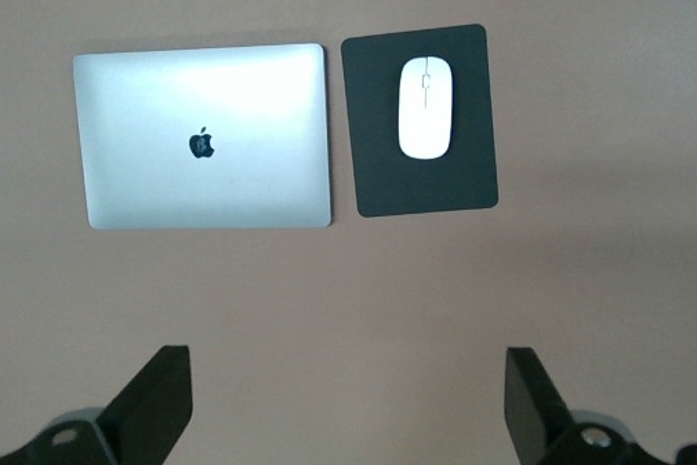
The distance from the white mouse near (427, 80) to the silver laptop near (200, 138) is 272 mm.
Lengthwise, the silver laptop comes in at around 300 mm.
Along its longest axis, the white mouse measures 113 mm.
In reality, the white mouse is 58 mm wide.
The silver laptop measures 208 mm across.
